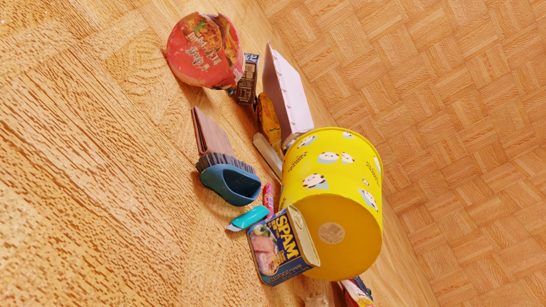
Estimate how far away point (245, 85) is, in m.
0.953
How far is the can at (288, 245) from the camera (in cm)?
60.8
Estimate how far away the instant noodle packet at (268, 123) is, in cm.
97.2
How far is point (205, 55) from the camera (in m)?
0.690
